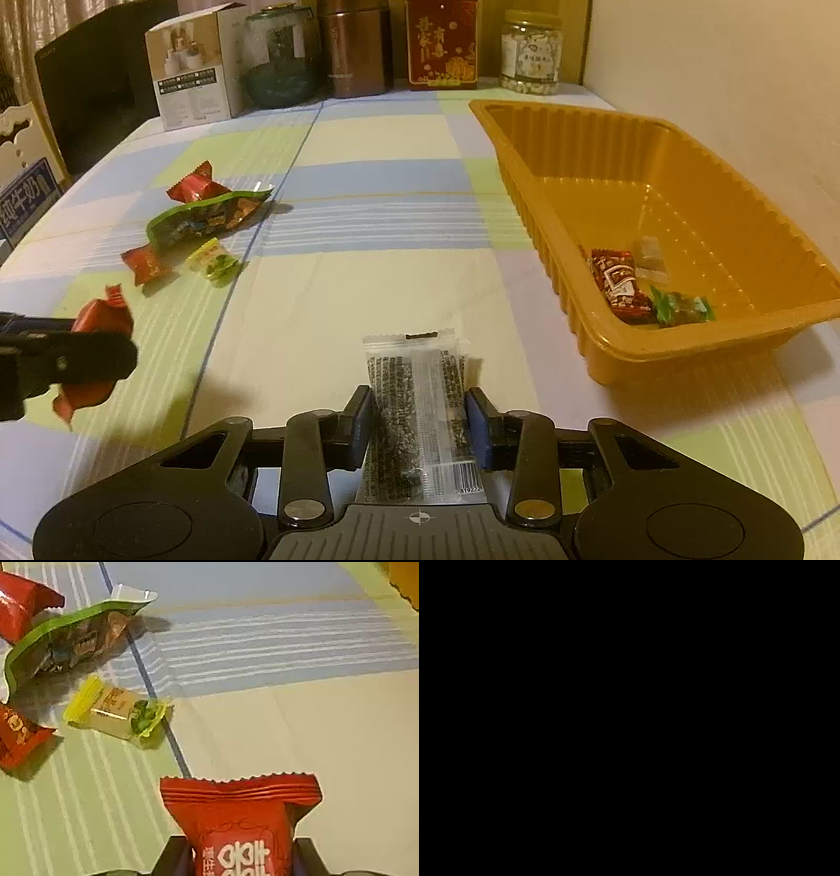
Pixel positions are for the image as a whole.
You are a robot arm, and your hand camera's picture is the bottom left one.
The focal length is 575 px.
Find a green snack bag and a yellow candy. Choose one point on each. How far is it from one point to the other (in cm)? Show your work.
Green snack bag: pixel (69, 639), depth ≈ 27.6 cm
Yellow candy: pixel (117, 716), depth ≈ 26.2 cm
Difference across the image ≈ 4.7 cm
Depth difference = 27.6 - 26.2 = 1.4 cm
Total distance = √(difference across the image² + depth difference²) = √(4.7² + 1.4²) = 4.9 cm
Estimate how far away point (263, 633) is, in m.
0.34
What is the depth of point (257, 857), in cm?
13.8
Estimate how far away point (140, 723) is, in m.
0.26
